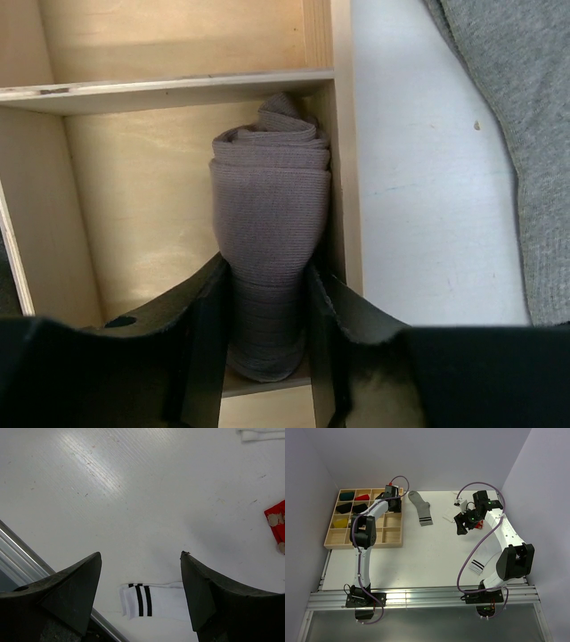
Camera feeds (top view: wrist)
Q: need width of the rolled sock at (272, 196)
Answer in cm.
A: 3.7cm
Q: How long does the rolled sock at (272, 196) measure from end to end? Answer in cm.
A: 10.2cm
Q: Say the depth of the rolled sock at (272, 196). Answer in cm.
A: 11.2cm
